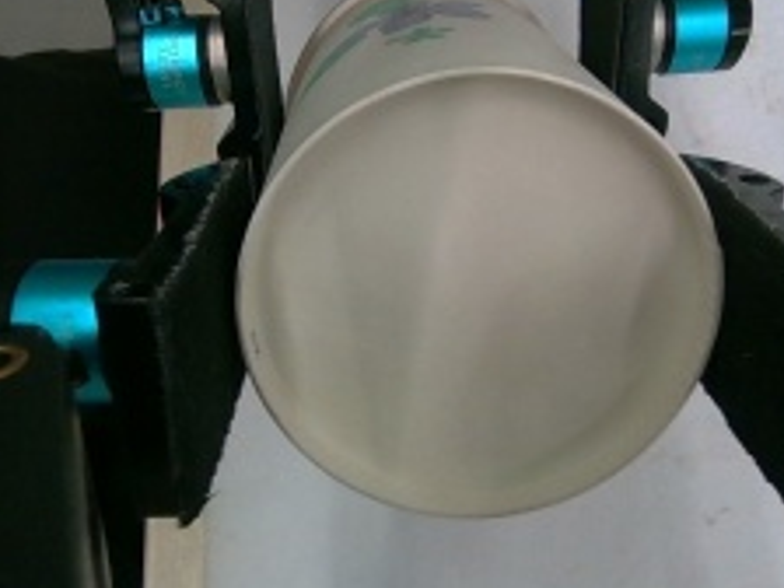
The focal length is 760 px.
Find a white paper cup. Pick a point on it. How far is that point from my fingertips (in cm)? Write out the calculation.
Where the fingertips would meet: at (462, 298), depth ~ 11.2 cm
White paper cup: at (481, 264), depth ~ 8.5 cm
Ahead = object depth - fingertip depth = 8.5 - 11.2 = -2.7 cm
Right of the fingertips ~ 0.0 cm
Down from the fingertips ~ -0.5 cm
Straight-line distance = sqrt(ahead**2 + right**2 + down**2) = sqrt((-2.7)**2 + 0.0**2 + (-0.5)**2) = 2.7 cm
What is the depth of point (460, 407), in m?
0.091
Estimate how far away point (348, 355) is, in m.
0.089
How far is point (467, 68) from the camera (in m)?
0.078
